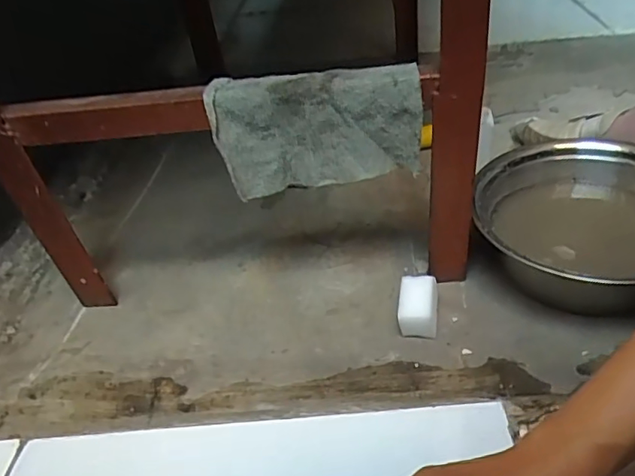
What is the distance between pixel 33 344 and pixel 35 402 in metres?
0.081

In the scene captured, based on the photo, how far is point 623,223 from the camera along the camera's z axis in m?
0.521

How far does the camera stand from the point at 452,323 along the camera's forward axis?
1.613 feet

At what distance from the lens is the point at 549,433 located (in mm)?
305

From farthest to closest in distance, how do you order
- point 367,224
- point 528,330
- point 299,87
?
1. point 367,224
2. point 528,330
3. point 299,87

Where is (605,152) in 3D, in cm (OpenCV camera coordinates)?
(31.4, -9.3, 56.6)

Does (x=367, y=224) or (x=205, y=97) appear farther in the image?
(x=367, y=224)

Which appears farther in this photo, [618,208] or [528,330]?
[618,208]

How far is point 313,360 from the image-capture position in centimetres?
48.2

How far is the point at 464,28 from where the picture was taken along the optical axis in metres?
0.383

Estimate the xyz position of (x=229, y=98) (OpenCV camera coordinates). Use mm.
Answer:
(-68, -110, 438)

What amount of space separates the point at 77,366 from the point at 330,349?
0.238m

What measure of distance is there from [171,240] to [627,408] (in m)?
0.521

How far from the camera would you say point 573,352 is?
0.446 m

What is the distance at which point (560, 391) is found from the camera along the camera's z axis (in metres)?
0.418

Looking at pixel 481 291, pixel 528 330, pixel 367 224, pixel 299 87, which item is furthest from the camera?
pixel 367 224

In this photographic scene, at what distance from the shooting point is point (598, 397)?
0.300 m

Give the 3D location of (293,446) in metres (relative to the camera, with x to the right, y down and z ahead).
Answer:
(-0.019, 0.166, 0.420)

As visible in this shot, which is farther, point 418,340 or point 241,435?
point 418,340

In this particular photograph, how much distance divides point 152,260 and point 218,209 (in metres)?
0.099

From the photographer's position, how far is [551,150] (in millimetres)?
578

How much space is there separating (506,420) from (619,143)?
33.8 centimetres

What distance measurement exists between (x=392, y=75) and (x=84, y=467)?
39.2cm
